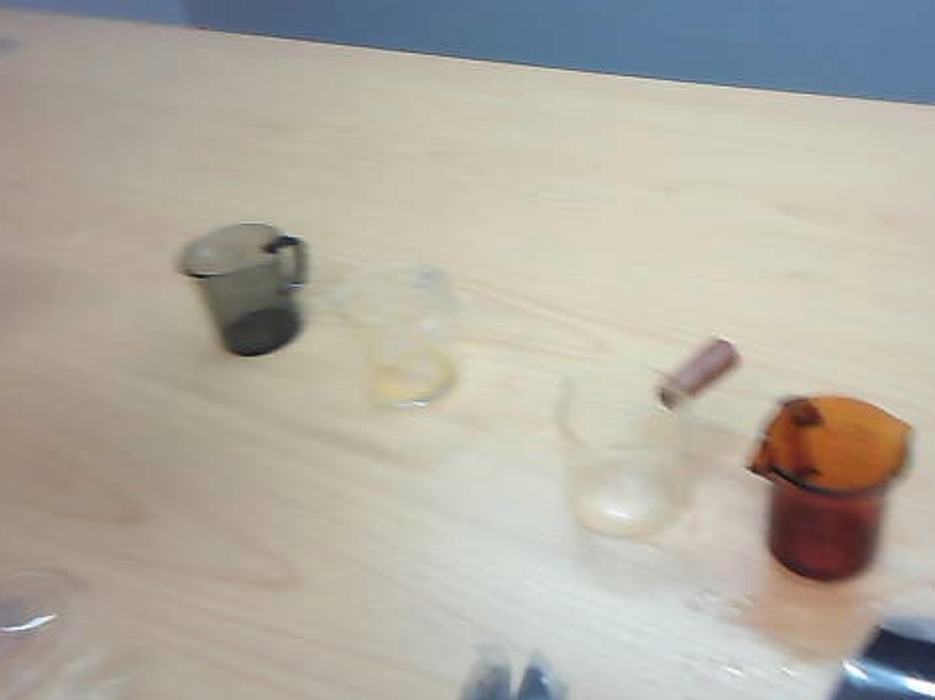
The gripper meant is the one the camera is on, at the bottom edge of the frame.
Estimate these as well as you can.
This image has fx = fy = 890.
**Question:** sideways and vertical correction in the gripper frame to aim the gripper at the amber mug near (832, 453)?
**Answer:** 10.4 centimeters to the right, then 15.9 centimeters down

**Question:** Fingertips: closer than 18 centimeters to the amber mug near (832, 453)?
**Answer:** no

